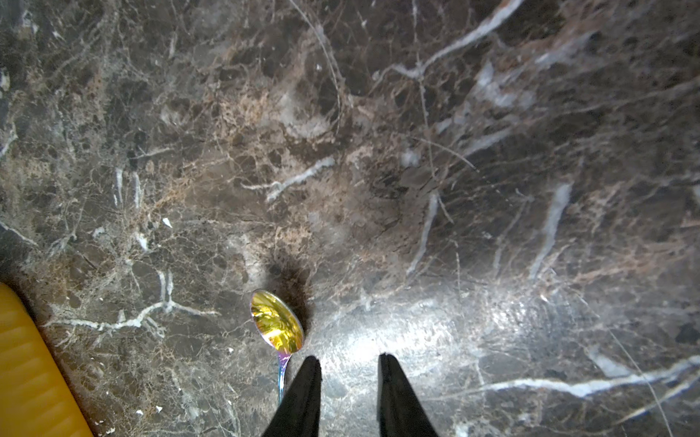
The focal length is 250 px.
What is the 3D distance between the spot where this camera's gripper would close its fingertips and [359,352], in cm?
6.0

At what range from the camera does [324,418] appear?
0.168m

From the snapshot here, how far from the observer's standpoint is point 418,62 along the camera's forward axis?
4.46 inches

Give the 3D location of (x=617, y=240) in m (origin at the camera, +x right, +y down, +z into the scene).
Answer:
(0.116, 0.006, 0.105)

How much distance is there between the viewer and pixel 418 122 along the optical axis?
11.8 cm

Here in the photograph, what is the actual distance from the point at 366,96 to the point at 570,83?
3.34 inches

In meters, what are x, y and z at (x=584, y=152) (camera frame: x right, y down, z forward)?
(0.100, -0.028, 0.103)

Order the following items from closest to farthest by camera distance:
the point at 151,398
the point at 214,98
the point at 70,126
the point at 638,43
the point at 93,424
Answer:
the point at 638,43
the point at 214,98
the point at 70,126
the point at 151,398
the point at 93,424

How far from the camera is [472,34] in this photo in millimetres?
106

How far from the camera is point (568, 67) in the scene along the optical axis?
99mm

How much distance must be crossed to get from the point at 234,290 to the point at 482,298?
15.3 centimetres

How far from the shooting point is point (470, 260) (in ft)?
0.404

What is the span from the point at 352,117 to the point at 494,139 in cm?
6.7

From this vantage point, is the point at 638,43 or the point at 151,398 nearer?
the point at 638,43

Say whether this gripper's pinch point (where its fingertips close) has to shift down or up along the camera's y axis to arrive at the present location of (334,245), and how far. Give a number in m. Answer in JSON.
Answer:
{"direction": "up", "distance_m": 0.039}

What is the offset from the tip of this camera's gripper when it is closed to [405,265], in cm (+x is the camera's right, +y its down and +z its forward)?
(3.1, -3.0, 3.8)

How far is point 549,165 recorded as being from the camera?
107mm

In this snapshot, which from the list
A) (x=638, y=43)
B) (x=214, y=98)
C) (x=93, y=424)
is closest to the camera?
(x=638, y=43)

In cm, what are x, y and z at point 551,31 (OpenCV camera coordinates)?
(8.2, -7.3, 9.9)

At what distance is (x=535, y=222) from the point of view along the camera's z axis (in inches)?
4.43

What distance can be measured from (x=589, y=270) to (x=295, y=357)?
16.6 centimetres

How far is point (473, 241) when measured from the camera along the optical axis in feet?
0.398

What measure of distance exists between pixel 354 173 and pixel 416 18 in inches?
2.76

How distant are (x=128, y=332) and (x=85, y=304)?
0.052 m

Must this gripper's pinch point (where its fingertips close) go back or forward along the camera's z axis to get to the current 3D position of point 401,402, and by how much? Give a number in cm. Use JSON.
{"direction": "back", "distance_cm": 2.6}

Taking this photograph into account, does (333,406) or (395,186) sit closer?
(395,186)

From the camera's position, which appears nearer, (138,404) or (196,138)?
(196,138)
